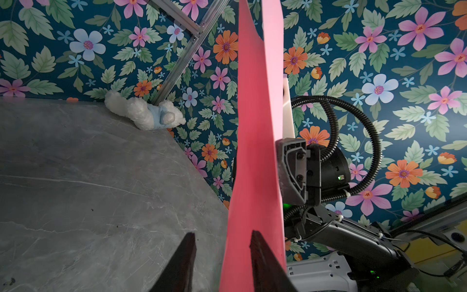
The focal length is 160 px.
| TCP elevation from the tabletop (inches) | 15.2 |
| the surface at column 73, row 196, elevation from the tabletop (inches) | 0.0 |
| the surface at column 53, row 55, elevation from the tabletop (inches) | 4.8 |
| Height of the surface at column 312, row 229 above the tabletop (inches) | 14.5 |
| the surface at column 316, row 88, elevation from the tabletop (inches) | 22.3 |
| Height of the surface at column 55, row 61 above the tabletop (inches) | 4.3 |
